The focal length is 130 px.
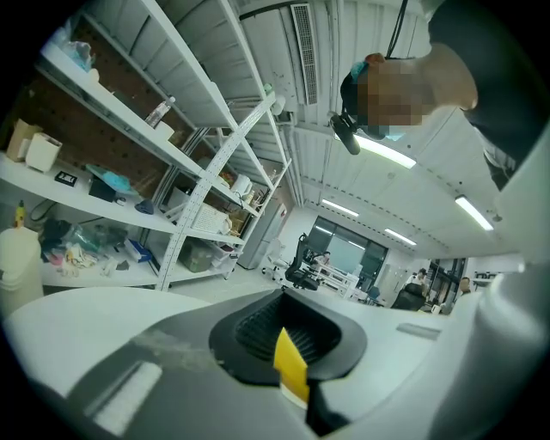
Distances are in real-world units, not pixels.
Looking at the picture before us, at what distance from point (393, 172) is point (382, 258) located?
12.968 ft

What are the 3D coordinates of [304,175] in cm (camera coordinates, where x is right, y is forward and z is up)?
(76.9, 370.3, 141.4)

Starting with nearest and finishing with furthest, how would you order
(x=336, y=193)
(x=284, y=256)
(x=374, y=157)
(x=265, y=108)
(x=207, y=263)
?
(x=265, y=108) < (x=207, y=263) < (x=374, y=157) < (x=336, y=193) < (x=284, y=256)

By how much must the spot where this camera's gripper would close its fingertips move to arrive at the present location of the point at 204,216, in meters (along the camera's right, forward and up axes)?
(-0.588, 0.828, 0.101)

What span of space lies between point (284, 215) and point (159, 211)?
233.5 cm

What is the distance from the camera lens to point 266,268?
2808 mm

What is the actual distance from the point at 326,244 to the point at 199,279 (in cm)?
447.0

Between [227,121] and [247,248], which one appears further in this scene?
[247,248]

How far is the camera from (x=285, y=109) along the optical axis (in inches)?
59.76

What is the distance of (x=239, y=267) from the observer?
2.249 meters

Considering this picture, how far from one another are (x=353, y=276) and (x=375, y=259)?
138.9 centimetres

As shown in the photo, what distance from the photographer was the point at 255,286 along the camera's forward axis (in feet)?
6.091

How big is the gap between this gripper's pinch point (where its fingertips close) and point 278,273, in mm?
2842

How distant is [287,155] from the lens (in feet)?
8.335

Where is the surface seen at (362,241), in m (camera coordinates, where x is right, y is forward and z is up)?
(3.269, 4.568, -0.741)

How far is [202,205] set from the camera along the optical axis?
2.887 ft

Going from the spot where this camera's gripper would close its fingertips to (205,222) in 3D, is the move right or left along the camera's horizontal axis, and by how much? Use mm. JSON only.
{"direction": "left", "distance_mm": 597}

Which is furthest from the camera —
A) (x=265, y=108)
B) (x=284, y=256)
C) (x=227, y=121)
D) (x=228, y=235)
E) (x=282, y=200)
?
(x=284, y=256)

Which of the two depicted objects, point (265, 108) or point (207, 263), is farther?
point (207, 263)

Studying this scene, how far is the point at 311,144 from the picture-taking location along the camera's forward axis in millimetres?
2402

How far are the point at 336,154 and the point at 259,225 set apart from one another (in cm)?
209.8

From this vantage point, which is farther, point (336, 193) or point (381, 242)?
point (381, 242)

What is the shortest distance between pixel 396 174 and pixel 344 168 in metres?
1.089

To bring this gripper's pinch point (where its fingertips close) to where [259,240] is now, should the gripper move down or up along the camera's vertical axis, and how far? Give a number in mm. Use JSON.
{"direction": "down", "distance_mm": 268}

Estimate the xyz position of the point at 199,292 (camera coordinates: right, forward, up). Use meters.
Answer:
(-0.763, 1.053, -0.673)

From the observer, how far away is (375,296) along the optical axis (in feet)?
11.070

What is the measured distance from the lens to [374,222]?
3.883m
